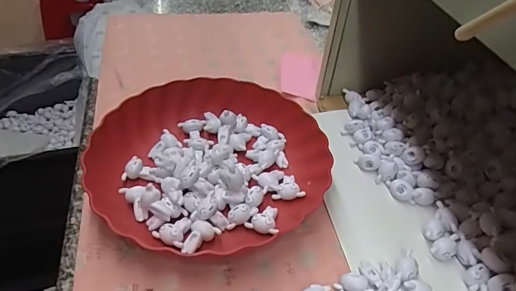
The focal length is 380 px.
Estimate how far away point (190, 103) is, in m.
0.40
